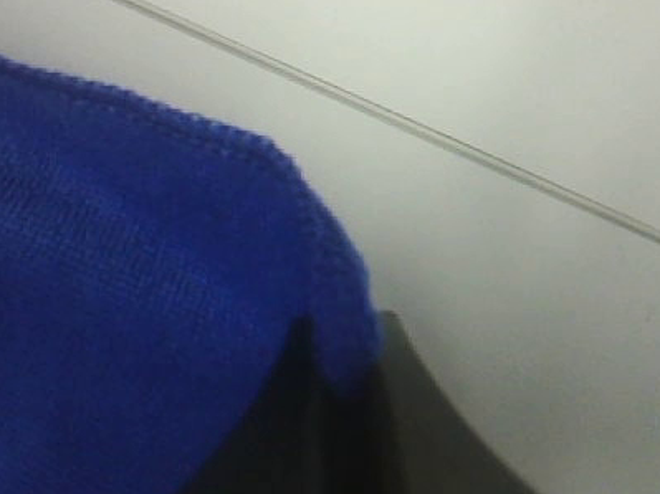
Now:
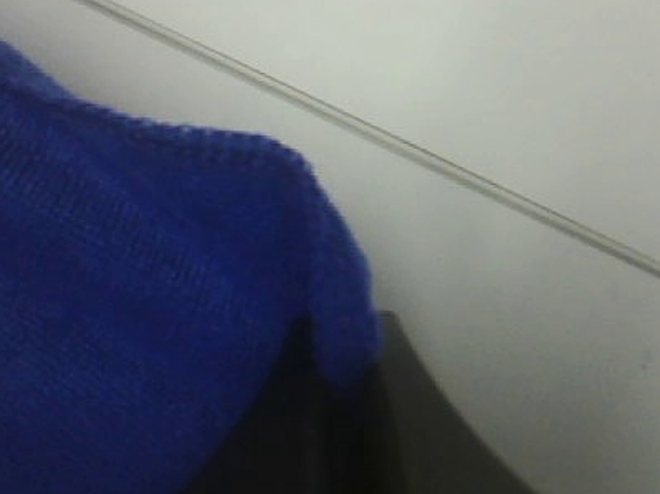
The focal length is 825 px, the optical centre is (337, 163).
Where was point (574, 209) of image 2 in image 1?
[594, 182]
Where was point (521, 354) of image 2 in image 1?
[547, 306]
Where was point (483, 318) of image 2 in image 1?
[514, 276]
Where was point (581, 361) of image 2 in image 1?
[598, 311]
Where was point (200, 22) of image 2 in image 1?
[268, 26]
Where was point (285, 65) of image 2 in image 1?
[341, 62]
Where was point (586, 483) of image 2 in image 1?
[601, 412]
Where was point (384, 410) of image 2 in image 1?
on the gripper
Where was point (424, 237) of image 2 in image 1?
[463, 208]
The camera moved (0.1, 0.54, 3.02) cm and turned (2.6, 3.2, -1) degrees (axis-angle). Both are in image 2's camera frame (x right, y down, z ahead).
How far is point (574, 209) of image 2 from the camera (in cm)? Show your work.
Same point in image 1: (594, 182)
Lens distortion: small
Without the rotation = (594, 182) rotated by (-2.6, -3.2, 1) degrees = (544, 223)
Parallax in x = 544 - 574 = -30 px
Pixels from centre = 544 - 337 = 207 px
Depth = (focal length * move right - pixels from centre * move ahead) / parallax = (825 * 0.1 - 207 * 3.02) / (-30) = (82.5 - 625.14) / (-30) = -542.64 / (-30) = 18.1 cm
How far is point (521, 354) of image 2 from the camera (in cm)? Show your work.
Same point in image 1: (547, 306)
Lens distortion: small
Without the rotation = (547, 306) rotated by (-2.6, -3.2, 1) degrees = (497, 346)
Parallax in x = 497 - 521 = -24 px
Pixels from centre = 497 - 337 = 160 px
Depth = (focal length * move right - pixels from centre * move ahead) / parallax = (825 * 0.1 - 160 * 3.02) / (-24) = (82.5 - 483.2) / (-24) = -400.7 / (-24) = 16.7 cm
